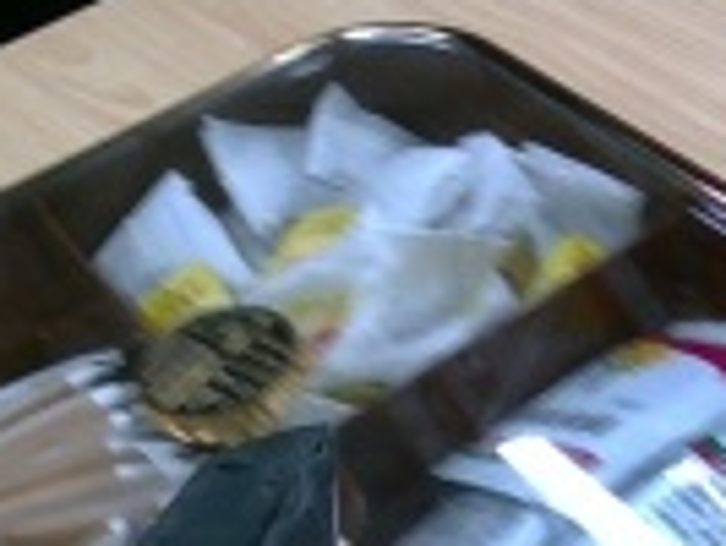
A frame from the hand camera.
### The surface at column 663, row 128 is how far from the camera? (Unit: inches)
Close to 16.2 in.

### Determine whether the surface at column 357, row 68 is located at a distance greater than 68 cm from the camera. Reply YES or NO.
NO

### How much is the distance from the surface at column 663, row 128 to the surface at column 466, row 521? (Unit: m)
They're about 0.209 m apart.

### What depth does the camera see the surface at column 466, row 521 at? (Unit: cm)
It's roughly 25.1 cm from the lens.

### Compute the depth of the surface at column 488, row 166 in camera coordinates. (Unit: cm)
The depth is 32.1 cm.

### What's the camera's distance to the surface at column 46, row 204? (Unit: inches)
Maybe 13.5 in.

